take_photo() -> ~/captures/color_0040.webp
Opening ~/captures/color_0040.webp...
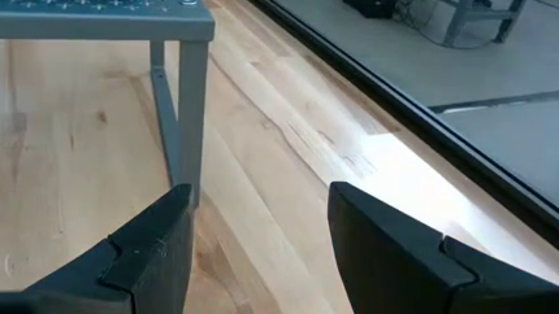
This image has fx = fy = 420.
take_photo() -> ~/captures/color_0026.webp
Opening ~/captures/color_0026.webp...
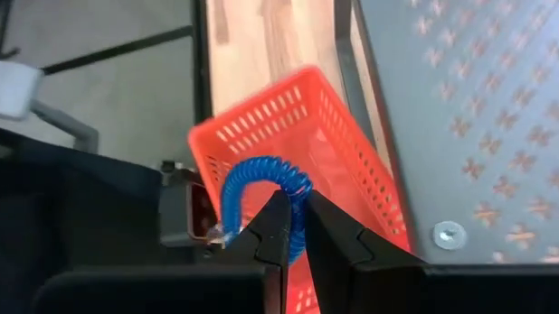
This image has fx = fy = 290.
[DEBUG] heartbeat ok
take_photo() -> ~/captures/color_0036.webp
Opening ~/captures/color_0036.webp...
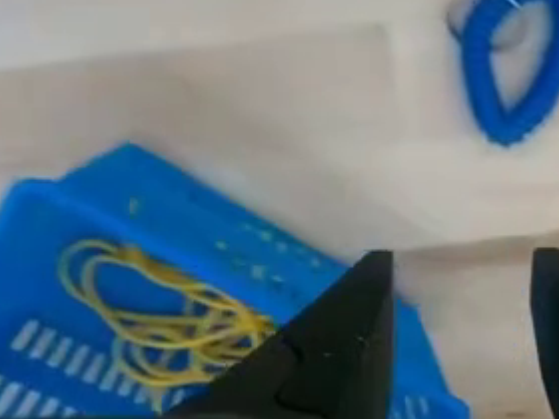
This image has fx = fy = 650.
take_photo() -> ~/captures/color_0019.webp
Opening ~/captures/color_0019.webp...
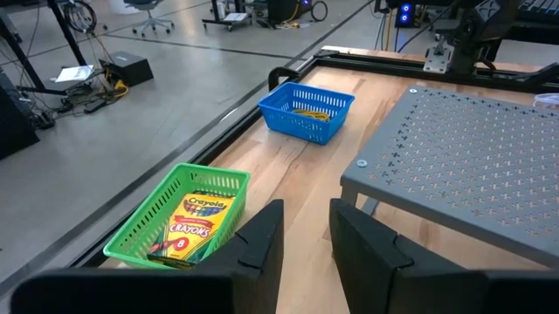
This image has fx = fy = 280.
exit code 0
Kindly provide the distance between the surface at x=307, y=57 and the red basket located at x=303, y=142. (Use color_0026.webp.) Roughly 3.5 in in a straight line.
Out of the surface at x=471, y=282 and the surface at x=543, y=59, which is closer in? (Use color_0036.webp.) I'd say the surface at x=543, y=59.
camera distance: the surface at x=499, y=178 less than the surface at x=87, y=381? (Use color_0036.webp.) yes
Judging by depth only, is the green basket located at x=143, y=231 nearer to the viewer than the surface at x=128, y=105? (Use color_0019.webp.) yes
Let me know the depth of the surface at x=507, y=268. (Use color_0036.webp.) Roughly 9.5 in from the viewpoint.
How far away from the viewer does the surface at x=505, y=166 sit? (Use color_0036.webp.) 8.6 in or so.
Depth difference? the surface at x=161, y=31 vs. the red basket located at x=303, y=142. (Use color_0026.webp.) By about 43.3 in.
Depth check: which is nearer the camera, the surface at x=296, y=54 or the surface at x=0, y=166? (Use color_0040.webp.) The closer one is the surface at x=0, y=166.
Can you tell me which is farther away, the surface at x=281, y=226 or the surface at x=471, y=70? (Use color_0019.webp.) The surface at x=471, y=70, it's more distant.
